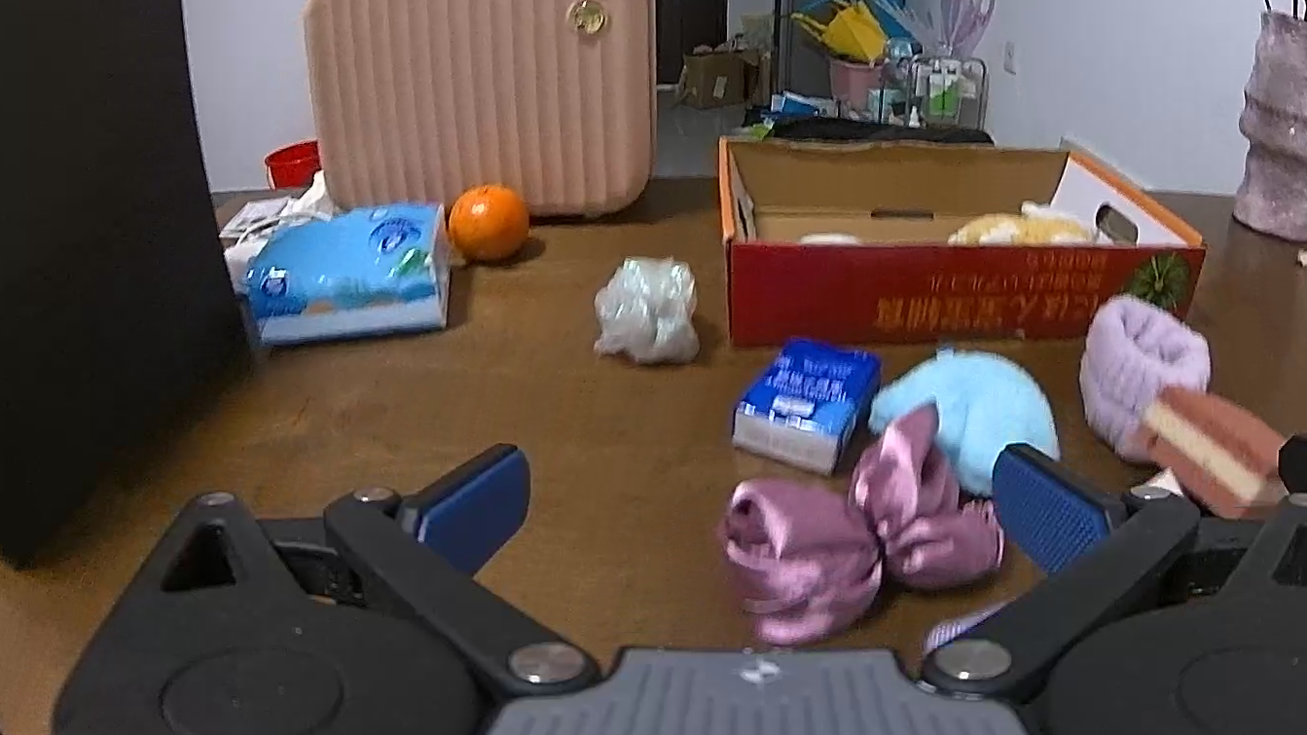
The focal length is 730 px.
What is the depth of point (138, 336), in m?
0.309
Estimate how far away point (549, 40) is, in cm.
53.7
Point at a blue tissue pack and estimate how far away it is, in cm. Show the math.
Position in the image: (802, 413)
Opposite edges: (753, 384), (861, 418)
Span in pixels = sqrt((861 - 753)^2 + (418 - 384)^2) = 113 px
Real span: about 5.6 cm
Depth = focal length * real span / span in pixels = 730 * 5.6 / 113 = 36.2 cm
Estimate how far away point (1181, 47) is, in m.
1.138
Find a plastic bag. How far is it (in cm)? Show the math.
Position in the image: (645, 308)
Opposite edges: (647, 258), (647, 363)
Span in pixels = 363 - 258 = 105 px
Real span: about 6.0 cm
Depth = focal length * real span / span in pixels = 730 * 6.0 / 105 = 41.7 cm
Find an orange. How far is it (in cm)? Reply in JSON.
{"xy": [488, 220], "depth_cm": 51.9}
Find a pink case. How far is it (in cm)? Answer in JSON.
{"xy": [477, 53], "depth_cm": 53.3}
